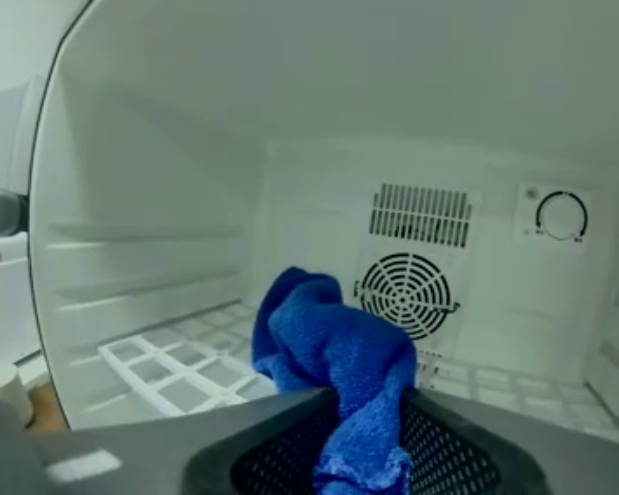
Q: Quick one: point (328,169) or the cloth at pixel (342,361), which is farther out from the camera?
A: point (328,169)
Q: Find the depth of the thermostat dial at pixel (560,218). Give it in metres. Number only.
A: 0.151
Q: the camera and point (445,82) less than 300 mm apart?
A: Yes.
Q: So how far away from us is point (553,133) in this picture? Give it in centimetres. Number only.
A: 11.9
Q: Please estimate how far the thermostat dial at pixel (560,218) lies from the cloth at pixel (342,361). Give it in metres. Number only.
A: 0.206
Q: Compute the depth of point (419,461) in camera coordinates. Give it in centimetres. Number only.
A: 7.4
